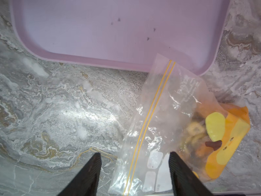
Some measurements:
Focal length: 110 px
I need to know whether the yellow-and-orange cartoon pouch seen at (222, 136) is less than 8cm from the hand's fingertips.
No.
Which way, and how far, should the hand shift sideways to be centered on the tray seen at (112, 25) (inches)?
Estimate: 1.2in left.
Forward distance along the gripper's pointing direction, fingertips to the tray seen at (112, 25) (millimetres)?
Close to 110mm.
